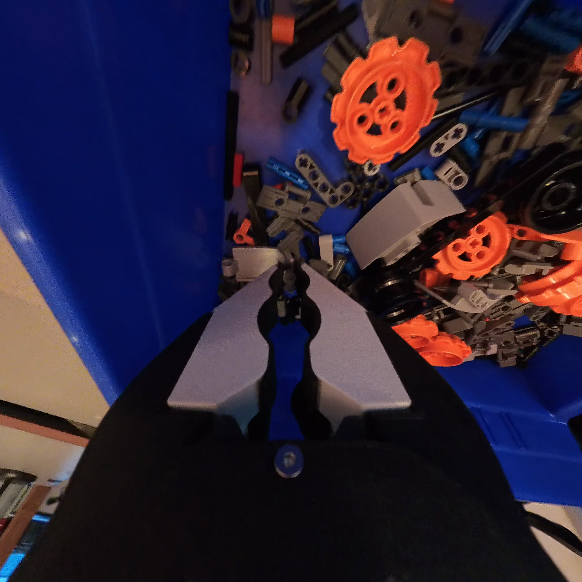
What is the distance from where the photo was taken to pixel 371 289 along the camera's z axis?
138 millimetres

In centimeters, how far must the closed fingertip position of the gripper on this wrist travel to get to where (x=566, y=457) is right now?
23.1

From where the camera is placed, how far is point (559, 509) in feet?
3.469

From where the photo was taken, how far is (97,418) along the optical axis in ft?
3.334

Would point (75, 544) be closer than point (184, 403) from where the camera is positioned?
Yes

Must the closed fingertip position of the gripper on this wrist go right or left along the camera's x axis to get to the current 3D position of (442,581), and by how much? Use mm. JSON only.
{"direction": "right", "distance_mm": 22}

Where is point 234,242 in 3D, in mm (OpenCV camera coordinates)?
(-35, -30, 150)

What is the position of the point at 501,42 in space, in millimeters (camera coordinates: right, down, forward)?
(77, -91, 89)

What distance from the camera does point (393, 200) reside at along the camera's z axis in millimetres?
118

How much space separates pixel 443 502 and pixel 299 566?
0.027 m

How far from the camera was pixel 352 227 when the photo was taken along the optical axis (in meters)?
0.143

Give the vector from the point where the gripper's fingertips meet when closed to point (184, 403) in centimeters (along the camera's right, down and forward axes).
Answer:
(-2.8, 4.5, -8.8)

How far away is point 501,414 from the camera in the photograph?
0.180 m

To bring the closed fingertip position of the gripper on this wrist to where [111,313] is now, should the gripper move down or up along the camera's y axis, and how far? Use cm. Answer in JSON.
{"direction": "down", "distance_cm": 2.2}

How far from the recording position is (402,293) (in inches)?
5.11

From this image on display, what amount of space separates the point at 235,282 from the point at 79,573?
13.3cm

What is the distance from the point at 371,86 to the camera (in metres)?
0.094

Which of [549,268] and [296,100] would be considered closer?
[296,100]

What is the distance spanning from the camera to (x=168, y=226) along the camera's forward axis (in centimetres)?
8.4

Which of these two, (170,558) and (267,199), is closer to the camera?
(170,558)

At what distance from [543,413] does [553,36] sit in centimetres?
23.2

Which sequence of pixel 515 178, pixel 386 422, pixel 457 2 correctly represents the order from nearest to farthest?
pixel 386 422, pixel 457 2, pixel 515 178

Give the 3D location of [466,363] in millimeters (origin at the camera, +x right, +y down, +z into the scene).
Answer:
(147, 61, 205)

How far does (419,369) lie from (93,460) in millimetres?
84

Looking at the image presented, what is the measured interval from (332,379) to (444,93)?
0.399 ft

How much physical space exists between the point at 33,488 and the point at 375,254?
4.591 m

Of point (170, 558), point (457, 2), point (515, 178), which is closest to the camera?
point (170, 558)
